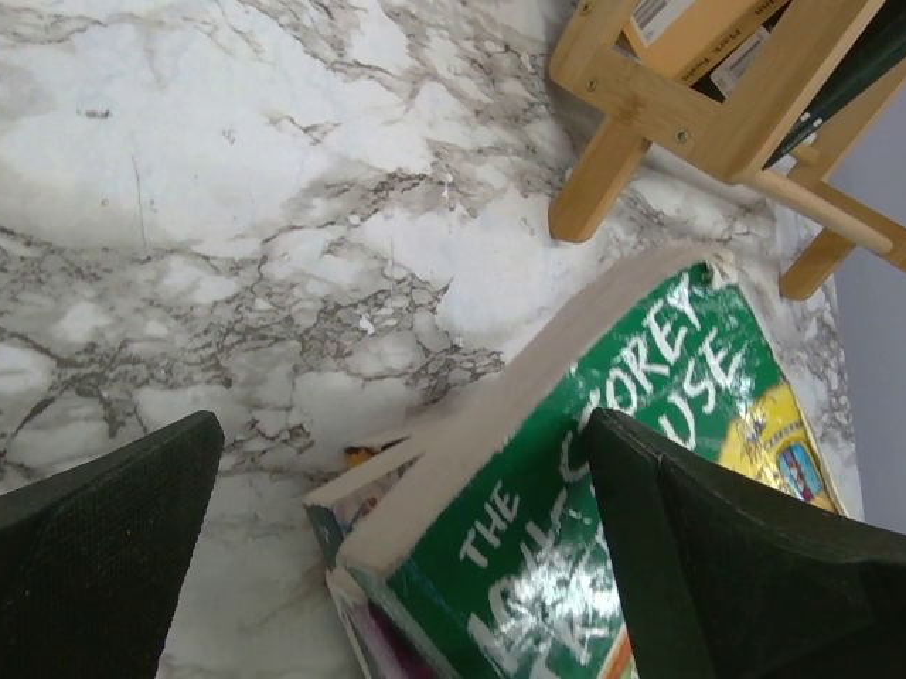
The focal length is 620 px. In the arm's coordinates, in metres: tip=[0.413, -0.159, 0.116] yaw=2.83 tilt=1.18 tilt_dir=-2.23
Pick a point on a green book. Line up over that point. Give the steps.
Green book: at (473, 555)
Spot straight below the gripper: (231, 434)
Offset right in the image ≈ 0.001 m
Offset up in the image ≈ -0.028 m
Image right, in the arm's axes = (cos(yaw), sin(yaw)) = (cos(2.83), sin(2.83)) = (-0.952, 0.307)
Image up, in the arm's axes = (-sin(yaw), cos(yaw)) = (-0.307, -0.952)
Move = offset right × image right + offset up × image up = 0.001 × (-0.952, 0.307) + (-0.028) × (-0.307, -0.952) = (0.008, 0.027) m
New position = tip + move = (0.413, -0.159) + (0.008, 0.027) = (0.421, -0.132) m
Length of the move = √(0.008² + 0.027²) = 0.028 m
Lined up to begin with (within 0.02 m)? 0.028 ≥ 0.02, so no
